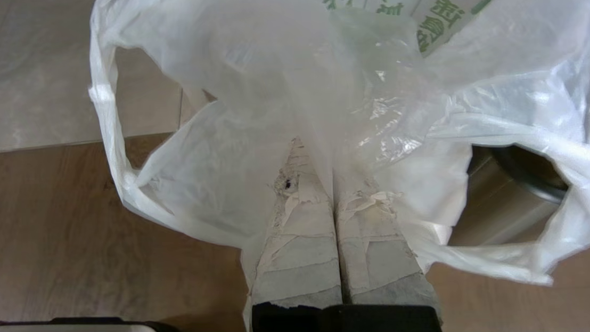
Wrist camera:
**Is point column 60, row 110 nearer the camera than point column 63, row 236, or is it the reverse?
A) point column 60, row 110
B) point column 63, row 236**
B) point column 63, row 236

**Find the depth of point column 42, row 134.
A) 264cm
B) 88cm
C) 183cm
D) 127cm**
B) 88cm

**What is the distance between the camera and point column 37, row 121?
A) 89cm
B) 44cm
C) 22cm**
A) 89cm

